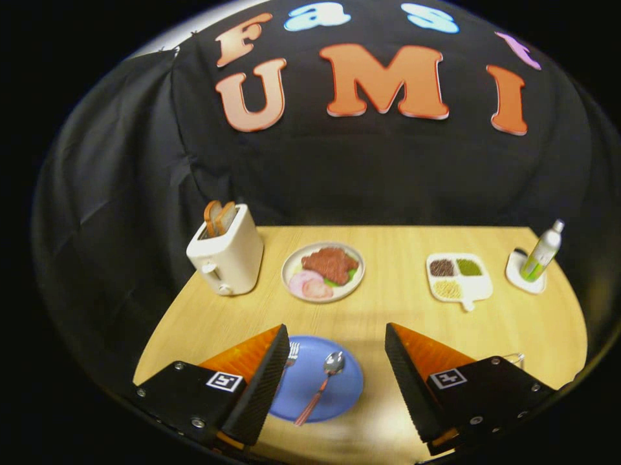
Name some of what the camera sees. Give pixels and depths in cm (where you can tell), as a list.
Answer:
- green-and-white bottle (542,251)
- fork (292,352)
- white toaster (227,255): 41.0 cm
- wire cutlery holder (515,357)
- blue plate (312,388): 24.8 cm

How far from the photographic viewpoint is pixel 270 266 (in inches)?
22.16

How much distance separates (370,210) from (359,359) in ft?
1.807

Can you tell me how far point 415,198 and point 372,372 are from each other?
58.9 centimetres

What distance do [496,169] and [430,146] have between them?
24.6 centimetres

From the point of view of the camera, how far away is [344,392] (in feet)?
0.746

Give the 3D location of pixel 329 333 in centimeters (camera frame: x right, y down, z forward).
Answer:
(3.0, 21.4, 34.9)

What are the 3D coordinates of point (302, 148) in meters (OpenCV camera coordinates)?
(-0.033, -0.312, 0.642)

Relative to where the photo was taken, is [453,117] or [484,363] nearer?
[484,363]

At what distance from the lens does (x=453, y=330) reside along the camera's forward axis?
11.07 inches

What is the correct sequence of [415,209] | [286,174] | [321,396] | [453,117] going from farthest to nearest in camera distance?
1. [286,174]
2. [415,209]
3. [453,117]
4. [321,396]

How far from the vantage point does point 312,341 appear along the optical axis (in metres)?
0.324

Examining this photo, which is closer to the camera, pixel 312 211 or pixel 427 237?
pixel 427 237

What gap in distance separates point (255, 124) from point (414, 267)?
710mm

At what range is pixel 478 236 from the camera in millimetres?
503

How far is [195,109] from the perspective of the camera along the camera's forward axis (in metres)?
0.628

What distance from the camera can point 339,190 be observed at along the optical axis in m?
0.697

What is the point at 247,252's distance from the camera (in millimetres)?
487
